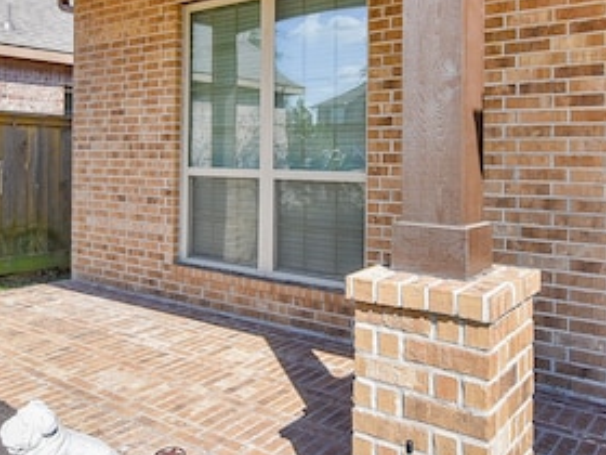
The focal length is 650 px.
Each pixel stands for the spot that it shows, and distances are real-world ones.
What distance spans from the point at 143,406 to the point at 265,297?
1592 millimetres

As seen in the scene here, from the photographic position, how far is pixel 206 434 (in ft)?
9.72

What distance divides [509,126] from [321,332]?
6.13ft

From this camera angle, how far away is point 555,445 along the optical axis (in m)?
2.91

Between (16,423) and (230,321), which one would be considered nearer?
(16,423)

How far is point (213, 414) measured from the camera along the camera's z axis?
3167 millimetres

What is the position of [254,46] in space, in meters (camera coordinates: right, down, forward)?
(-0.37, -1.38, 4.80)

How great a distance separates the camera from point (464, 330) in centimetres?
177

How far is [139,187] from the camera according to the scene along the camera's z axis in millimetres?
5547

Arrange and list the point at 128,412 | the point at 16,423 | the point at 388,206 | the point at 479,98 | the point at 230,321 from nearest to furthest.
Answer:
1. the point at 479,98
2. the point at 16,423
3. the point at 128,412
4. the point at 388,206
5. the point at 230,321

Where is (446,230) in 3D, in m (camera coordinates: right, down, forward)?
(0.41, 0.00, 1.89)

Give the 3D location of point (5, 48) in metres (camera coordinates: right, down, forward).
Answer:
(-4.30, -2.59, 9.04)

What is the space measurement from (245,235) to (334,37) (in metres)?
1.64

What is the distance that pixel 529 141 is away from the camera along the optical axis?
3.40 metres

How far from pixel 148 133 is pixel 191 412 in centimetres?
291

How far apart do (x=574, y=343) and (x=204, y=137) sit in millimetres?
3120

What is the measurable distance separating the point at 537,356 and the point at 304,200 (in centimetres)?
186

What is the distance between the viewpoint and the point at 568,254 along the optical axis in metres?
3.35

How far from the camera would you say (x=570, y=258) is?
11.0 ft

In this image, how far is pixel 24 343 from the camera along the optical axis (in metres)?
4.25

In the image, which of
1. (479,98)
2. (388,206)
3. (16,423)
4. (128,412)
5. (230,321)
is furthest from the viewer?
(230,321)

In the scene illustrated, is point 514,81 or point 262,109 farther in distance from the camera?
point 262,109

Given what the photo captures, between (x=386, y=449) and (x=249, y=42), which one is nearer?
(x=386, y=449)
